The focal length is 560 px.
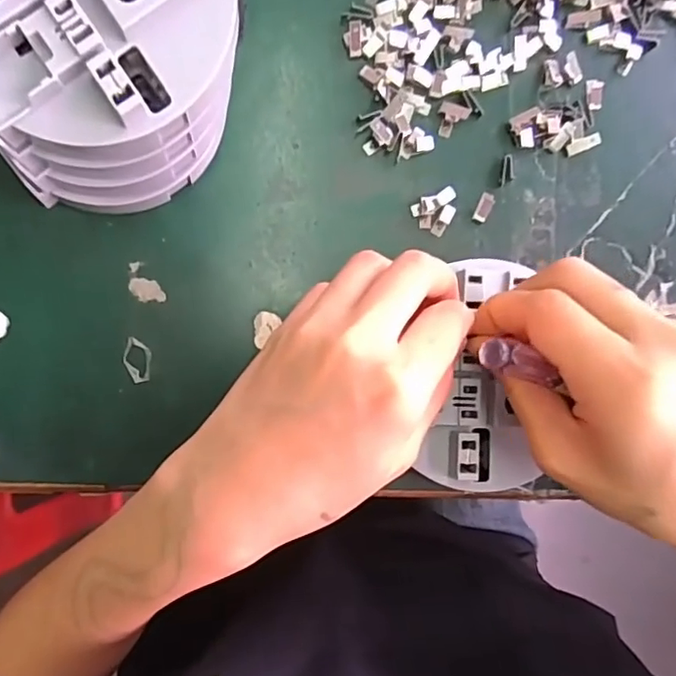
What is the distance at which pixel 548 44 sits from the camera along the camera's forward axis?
0.297m

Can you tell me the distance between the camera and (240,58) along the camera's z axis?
0.878 ft

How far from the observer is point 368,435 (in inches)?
7.29

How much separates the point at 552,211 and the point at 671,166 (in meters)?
0.063

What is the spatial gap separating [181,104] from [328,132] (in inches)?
3.55

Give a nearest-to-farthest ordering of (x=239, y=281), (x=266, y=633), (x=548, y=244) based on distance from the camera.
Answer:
(x=266, y=633) → (x=239, y=281) → (x=548, y=244)

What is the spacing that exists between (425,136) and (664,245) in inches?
5.08

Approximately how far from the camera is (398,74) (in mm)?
281

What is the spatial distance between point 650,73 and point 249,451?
270mm

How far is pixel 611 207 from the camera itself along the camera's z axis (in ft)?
0.984

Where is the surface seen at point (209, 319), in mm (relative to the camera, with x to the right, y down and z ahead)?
(-62, -8, 259)

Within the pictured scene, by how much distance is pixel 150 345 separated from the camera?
0.821ft

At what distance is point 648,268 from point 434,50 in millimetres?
147

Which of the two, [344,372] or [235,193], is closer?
[344,372]

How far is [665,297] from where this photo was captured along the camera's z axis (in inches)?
11.94

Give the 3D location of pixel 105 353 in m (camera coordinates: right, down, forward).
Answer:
(-0.108, 0.007, 0.246)

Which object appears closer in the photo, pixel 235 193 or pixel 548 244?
pixel 235 193

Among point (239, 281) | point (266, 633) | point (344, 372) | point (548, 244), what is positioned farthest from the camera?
point (548, 244)

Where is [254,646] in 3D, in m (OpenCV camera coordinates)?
(-0.037, 0.131, 0.226)

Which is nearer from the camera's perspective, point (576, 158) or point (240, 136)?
point (240, 136)

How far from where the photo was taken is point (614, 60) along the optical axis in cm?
30.5

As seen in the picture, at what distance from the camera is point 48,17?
18.5 cm

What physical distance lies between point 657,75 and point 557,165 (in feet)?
0.218
